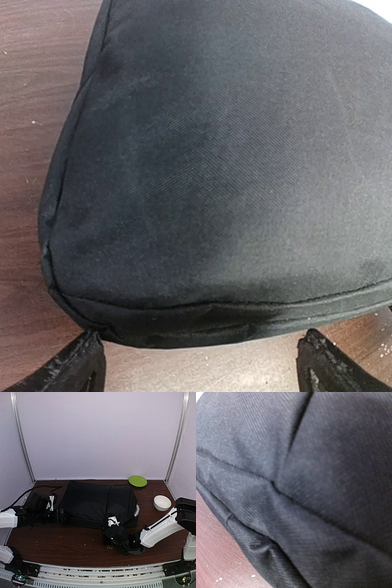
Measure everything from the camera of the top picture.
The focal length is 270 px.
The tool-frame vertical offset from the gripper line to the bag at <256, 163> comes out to 0.063 metres up.
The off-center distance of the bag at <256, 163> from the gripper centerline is 0.017 metres to the right.
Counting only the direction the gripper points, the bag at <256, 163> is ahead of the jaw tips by 0.021 metres.
